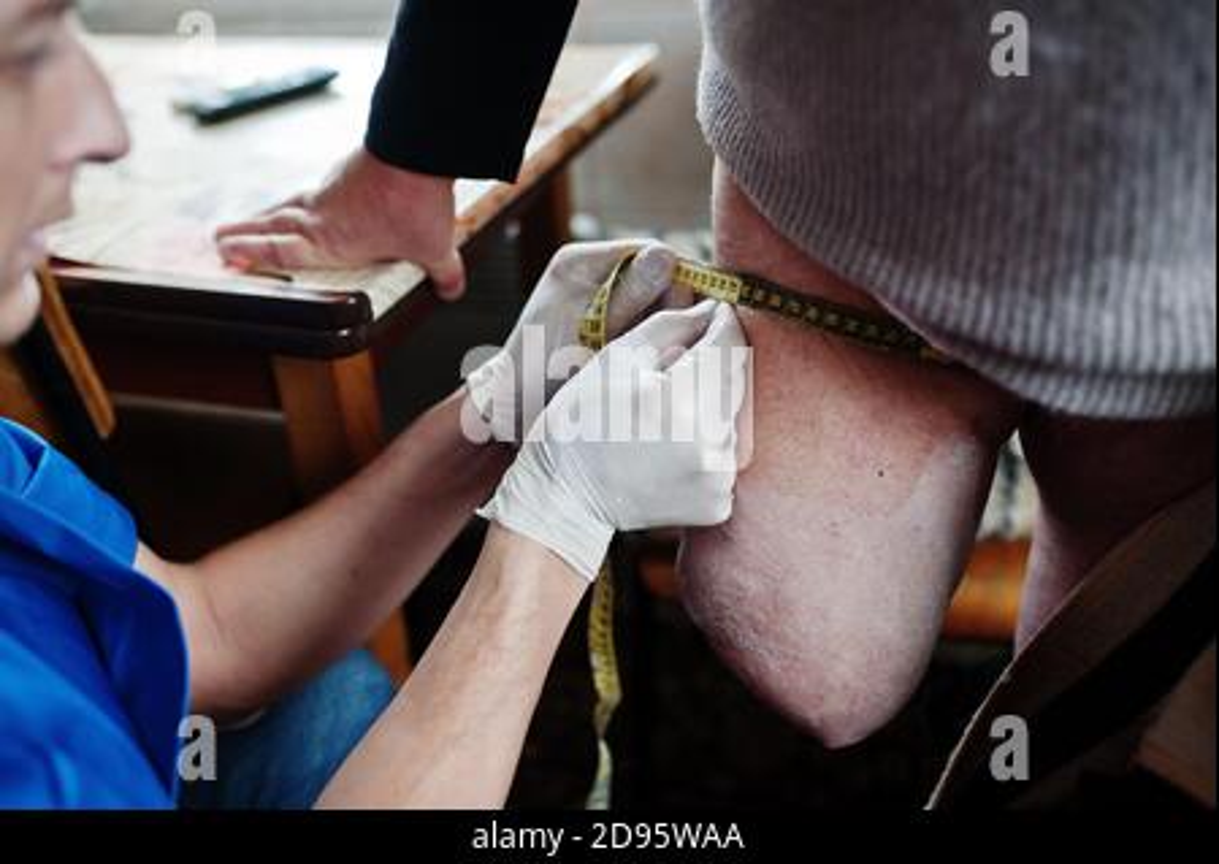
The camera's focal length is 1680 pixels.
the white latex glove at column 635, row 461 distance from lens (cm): 92.7
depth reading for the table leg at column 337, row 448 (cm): 113.0
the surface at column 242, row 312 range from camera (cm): 105.2
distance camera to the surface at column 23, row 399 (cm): 104.3
